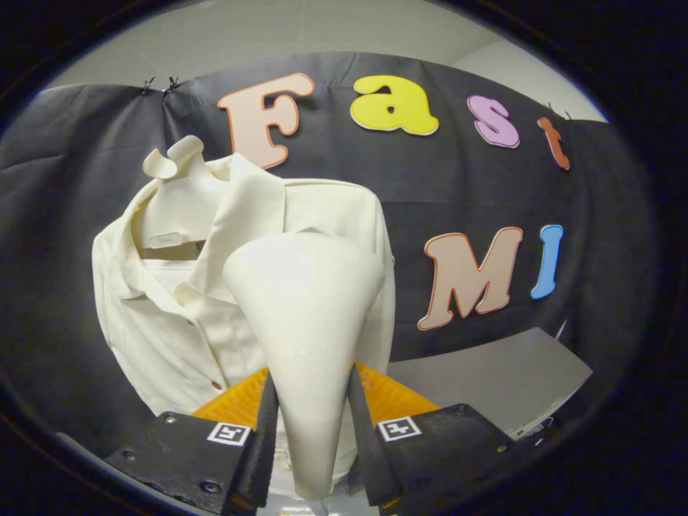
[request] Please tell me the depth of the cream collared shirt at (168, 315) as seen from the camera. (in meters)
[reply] 0.187 m.
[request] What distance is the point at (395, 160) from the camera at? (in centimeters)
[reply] 49.7 cm.
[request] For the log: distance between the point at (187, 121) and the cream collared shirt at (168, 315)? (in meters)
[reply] 0.650 m.
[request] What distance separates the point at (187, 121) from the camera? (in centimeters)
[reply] 43.7 cm.
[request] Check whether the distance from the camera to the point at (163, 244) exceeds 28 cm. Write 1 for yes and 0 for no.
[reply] 0
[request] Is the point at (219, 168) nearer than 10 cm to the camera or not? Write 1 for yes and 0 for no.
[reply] 0
